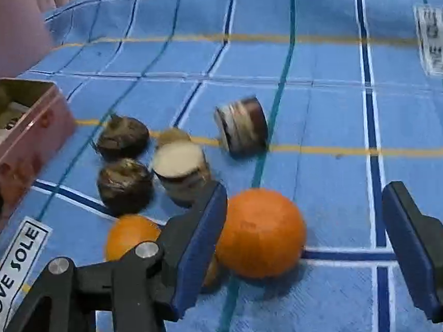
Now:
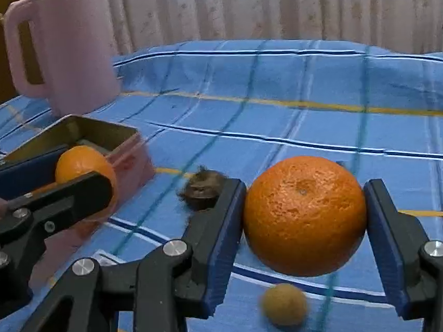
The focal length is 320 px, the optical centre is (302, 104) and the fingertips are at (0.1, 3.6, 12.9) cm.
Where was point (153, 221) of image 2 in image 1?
[73, 179]
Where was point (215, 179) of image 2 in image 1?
[127, 126]
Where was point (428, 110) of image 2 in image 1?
[362, 38]
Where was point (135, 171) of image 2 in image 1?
[55, 127]
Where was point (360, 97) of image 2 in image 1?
[287, 26]
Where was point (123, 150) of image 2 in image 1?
[40, 106]
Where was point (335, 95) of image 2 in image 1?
[261, 25]
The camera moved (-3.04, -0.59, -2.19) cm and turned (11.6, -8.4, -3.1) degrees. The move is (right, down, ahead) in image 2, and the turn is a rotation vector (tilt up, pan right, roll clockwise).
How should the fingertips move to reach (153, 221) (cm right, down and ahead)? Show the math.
Same point in image 1: (73, 179)
Lens distortion: too large to triangulate
Depth by eye ≈ 22.3 cm
Right of the camera ≈ -11.8 cm
Down from the camera ≈ 9.4 cm
Offset = (right, down, depth) - fingertips = (-11.8, 9.4, 22.3) - (0.1, 3.6, 12.9) = (-11.9, 5.8, 9.4) cm
Is that point where the fingertips would close? no
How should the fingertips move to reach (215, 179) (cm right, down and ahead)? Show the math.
Same point in image 1: (127, 126)
Lens distortion: too large to triangulate
Depth by eye ≈ 24.7 cm
Right of the camera ≈ -7.0 cm
Down from the camera ≈ 6.0 cm
Offset = (right, down, depth) - fingertips = (-7.0, 6.0, 24.7) - (0.1, 3.6, 12.9) = (-7.1, 2.4, 11.8) cm
Is that point where the fingertips would close? no
